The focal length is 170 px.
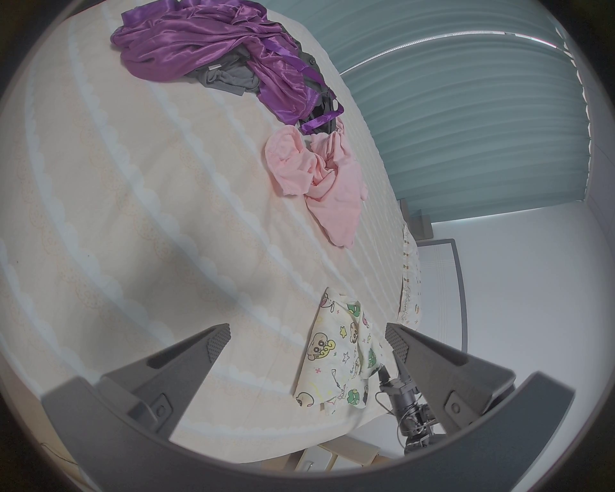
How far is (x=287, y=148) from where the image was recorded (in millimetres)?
251

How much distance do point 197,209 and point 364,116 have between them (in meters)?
1.46

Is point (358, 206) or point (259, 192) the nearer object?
point (259, 192)

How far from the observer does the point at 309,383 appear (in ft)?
0.65

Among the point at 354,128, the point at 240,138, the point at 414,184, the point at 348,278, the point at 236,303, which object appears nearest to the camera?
the point at 236,303

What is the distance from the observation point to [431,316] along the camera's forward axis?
3.272 ft

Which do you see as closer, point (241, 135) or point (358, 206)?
point (241, 135)

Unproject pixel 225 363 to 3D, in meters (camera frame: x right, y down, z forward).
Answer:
(-0.088, 0.128, 0.147)

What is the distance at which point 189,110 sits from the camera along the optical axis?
0.14 m

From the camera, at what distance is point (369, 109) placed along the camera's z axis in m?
1.00

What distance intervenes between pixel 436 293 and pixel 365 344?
1199 mm

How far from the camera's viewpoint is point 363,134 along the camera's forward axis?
2.414 ft

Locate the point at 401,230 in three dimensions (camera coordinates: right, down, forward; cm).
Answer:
(69.1, -11.5, 110.7)

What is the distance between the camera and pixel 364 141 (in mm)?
722

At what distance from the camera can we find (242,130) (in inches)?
7.86

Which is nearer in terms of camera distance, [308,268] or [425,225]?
[308,268]

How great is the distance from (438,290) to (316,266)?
134.0 centimetres

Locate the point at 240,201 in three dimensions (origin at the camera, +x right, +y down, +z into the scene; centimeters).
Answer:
(-8.0, -5.4, 19.2)

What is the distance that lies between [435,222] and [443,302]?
0.94 m

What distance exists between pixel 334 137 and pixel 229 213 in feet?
0.74

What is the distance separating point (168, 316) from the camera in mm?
116

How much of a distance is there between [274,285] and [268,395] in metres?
0.16

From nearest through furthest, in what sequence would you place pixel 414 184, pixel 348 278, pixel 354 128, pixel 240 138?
pixel 240 138
pixel 348 278
pixel 354 128
pixel 414 184
